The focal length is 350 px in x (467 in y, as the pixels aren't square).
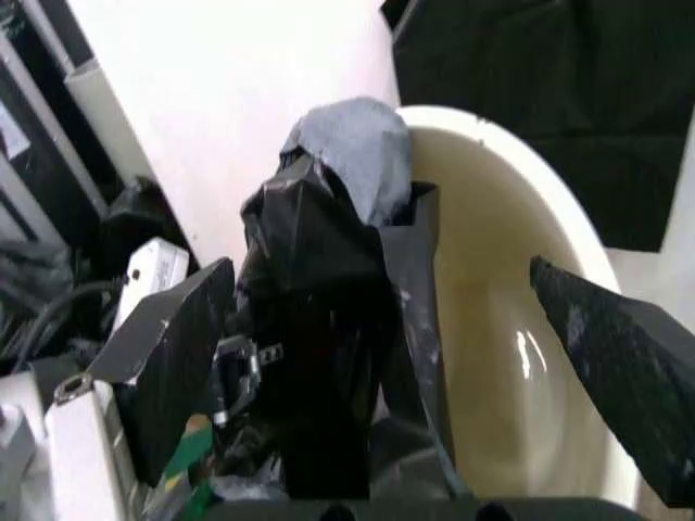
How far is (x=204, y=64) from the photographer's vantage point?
1.965ft

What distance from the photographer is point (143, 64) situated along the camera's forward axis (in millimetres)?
650

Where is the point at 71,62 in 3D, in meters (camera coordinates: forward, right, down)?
(1.144, -0.884, -0.489)

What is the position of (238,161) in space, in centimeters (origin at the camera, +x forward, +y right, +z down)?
(68.4, -20.1, -14.7)

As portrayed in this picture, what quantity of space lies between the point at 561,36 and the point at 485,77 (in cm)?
7.8

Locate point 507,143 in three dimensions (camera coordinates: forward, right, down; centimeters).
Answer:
(20.6, 9.7, -5.2)

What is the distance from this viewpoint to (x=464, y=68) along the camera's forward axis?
1.363 feet

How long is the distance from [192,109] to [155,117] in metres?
0.11

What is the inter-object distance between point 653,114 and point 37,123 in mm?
1311

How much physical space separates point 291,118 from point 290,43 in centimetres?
9.2

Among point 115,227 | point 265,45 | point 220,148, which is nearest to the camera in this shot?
point 265,45

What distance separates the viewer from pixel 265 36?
0.53 m

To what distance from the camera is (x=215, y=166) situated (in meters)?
0.72

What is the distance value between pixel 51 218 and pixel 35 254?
16.0 centimetres

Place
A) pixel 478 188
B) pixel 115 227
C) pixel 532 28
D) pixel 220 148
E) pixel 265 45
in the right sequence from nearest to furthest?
pixel 478 188 → pixel 532 28 → pixel 265 45 → pixel 220 148 → pixel 115 227

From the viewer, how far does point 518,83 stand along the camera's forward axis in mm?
400

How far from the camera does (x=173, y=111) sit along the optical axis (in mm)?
683

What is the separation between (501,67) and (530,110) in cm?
5.2

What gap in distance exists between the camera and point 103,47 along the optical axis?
66.5 centimetres

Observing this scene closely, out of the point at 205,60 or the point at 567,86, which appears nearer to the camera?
the point at 567,86

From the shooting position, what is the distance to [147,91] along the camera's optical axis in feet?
2.24

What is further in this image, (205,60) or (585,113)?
(205,60)

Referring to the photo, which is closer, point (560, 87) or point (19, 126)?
point (560, 87)
